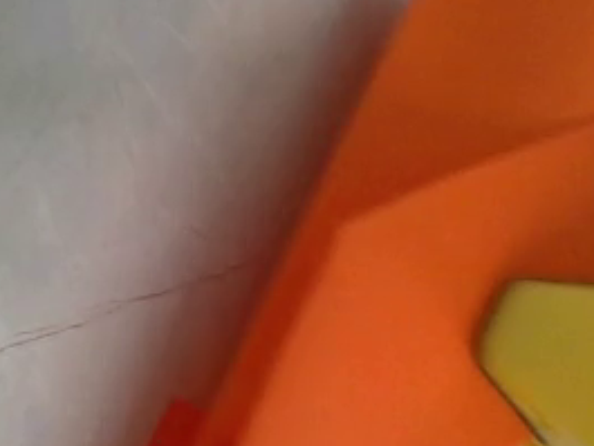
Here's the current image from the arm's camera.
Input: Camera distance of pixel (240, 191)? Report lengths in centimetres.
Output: Approx. 16.0 cm
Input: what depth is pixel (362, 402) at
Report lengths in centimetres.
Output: Approx. 14.0 cm
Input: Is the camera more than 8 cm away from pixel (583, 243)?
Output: Yes
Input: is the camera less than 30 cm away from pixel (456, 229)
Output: Yes
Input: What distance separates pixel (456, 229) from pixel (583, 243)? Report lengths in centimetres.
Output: Approx. 2.5 cm
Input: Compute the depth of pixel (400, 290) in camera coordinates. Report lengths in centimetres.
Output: Approx. 14.0 cm
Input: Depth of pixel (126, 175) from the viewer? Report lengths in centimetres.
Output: Approx. 13.6 cm
